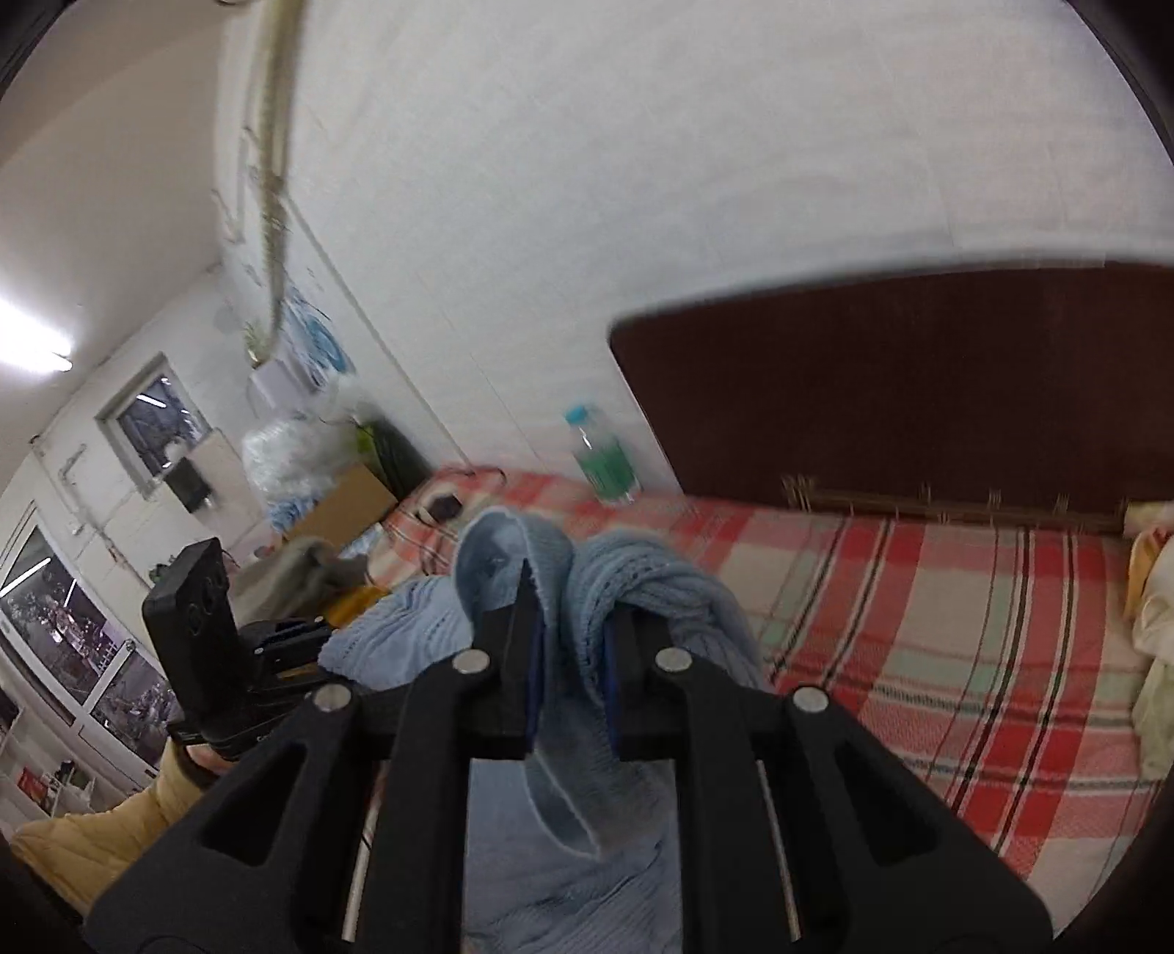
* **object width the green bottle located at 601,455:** 6.5 cm
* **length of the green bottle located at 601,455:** 15.5 cm
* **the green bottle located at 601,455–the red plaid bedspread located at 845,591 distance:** 36.8 cm
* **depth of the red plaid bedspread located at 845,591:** 33.4 cm
